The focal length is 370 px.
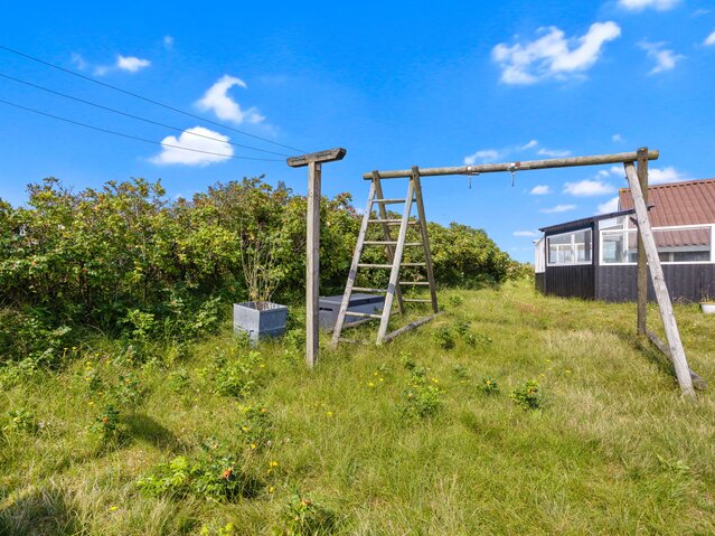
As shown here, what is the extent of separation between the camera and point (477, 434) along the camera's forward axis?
2710mm

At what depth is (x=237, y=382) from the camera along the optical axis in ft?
11.1

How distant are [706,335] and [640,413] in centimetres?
463

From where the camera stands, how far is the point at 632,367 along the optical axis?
4.22m

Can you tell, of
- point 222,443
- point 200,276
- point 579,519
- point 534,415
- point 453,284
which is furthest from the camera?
point 453,284

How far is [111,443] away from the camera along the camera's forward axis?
101 inches

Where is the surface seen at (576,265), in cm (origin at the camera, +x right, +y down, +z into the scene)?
(694, -7, 1204)

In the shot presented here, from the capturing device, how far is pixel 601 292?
11.0 meters

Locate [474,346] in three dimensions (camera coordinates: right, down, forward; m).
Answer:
(1.56, 1.05, 5.04)

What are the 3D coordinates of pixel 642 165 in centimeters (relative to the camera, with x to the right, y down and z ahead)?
(358, -129, 478)

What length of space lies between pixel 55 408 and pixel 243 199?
15.3 ft

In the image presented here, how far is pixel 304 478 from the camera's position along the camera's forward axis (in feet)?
7.47

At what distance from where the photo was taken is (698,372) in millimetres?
4232

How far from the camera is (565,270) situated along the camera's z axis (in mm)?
12608

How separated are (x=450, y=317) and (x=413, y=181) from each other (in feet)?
9.06

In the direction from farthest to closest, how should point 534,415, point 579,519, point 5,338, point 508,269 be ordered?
1. point 508,269
2. point 5,338
3. point 534,415
4. point 579,519

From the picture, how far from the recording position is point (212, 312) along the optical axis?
16.8 feet

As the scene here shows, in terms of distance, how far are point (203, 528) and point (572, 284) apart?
42.4ft

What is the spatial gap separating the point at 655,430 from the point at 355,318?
4.09 m

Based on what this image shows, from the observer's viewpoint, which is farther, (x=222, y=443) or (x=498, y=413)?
(x=498, y=413)

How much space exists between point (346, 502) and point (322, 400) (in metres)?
1.25

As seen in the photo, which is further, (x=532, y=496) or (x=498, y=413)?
(x=498, y=413)

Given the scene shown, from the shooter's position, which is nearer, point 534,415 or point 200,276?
point 534,415
